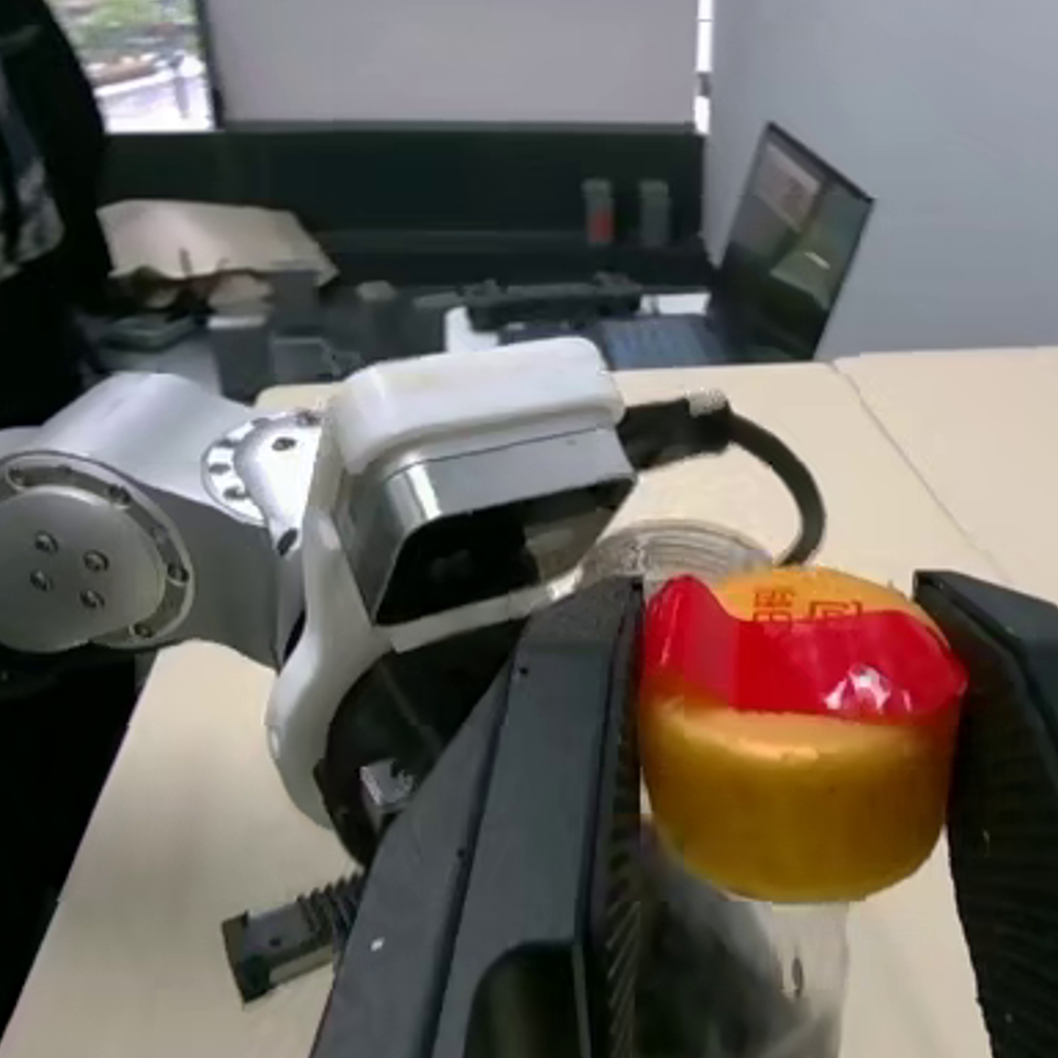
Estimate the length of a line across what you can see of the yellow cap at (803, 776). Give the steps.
Actual size ≈ 2.8 cm
Edge pixels: (803, 570), (803, 899)
Size in pixels = 899 − 570 = 329 px
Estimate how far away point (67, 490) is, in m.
0.240
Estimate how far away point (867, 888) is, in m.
0.083
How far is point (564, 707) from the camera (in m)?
0.075
